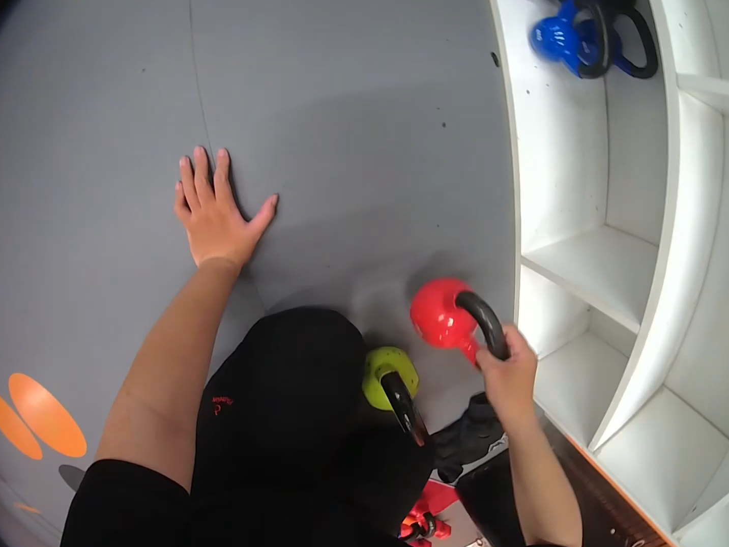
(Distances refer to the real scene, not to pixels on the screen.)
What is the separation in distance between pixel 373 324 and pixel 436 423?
37.9 cm

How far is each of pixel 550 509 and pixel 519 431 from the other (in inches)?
4.90

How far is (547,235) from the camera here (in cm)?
56.3

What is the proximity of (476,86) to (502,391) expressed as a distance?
1.546 ft

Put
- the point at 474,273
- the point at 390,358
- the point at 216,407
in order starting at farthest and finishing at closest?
the point at 474,273, the point at 390,358, the point at 216,407

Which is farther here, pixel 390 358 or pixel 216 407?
pixel 390 358

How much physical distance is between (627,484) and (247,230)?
809 millimetres

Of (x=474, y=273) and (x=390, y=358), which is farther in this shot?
(x=474, y=273)

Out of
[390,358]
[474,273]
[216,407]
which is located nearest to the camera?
[216,407]

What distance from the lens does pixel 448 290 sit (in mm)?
442

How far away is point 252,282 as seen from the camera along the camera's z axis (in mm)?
469

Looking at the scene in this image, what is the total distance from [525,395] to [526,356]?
0.167ft

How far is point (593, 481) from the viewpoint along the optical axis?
2.668 feet

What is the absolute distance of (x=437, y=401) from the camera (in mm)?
719

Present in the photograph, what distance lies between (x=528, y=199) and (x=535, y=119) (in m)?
0.16

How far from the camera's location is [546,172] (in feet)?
1.68

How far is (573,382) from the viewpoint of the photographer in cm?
66.7

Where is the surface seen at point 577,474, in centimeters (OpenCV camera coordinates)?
(85.5, 84.7, 87.1)

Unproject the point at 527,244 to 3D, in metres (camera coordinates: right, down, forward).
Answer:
(0.319, -0.060, 0.555)

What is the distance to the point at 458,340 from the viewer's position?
0.47m

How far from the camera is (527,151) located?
480 millimetres

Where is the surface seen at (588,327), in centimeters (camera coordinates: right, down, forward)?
(67.5, 16.3, 76.3)
